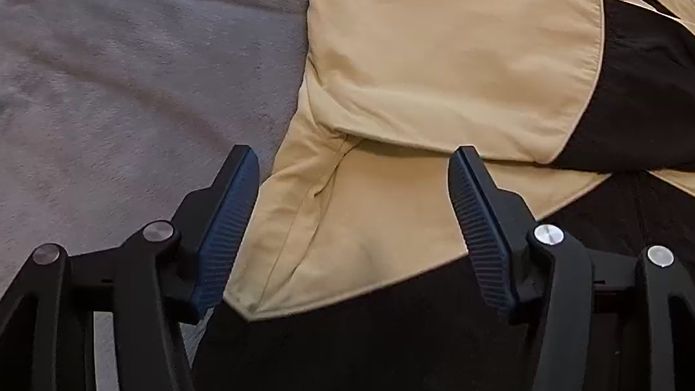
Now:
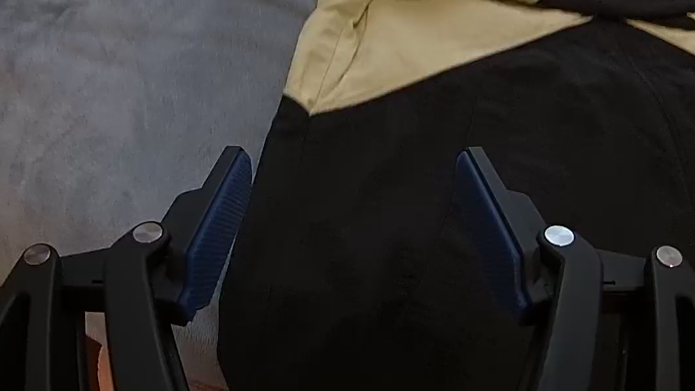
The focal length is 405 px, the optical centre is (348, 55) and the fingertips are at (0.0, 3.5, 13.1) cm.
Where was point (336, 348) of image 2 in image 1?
out of view
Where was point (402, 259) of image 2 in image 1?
out of view
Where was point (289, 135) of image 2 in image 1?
[224, 346]
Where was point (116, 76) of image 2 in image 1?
[47, 221]
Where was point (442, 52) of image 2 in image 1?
[419, 243]
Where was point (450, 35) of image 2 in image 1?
[433, 217]
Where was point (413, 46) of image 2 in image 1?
[384, 234]
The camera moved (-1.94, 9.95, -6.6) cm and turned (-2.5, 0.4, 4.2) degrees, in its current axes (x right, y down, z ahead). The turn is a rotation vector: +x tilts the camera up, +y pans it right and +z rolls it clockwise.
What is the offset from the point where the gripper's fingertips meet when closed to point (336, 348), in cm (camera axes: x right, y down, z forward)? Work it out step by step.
Match in image 1: out of view, so can't triangulate
Estimated depth: about 15.4 cm
Right of the camera: about -0.6 cm
Down from the camera: about 13.8 cm
From the fingertips = (right, down, depth) - fingertips = (-0.6, 13.8, 15.4) - (0.0, 3.5, 13.1) = (-0.6, 10.3, 2.3) cm
Between the fingers? no
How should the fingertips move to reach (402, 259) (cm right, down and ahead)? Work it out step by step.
Match in image 1: out of view, so can't triangulate
Estimated depth: about 18.4 cm
Right of the camera: about 2.7 cm
Down from the camera: about 10.2 cm
From the fingertips = (right, down, depth) - fingertips = (2.7, 10.2, 18.4) - (0.0, 3.5, 13.1) = (2.7, 6.7, 5.3) cm
Between the fingers? no
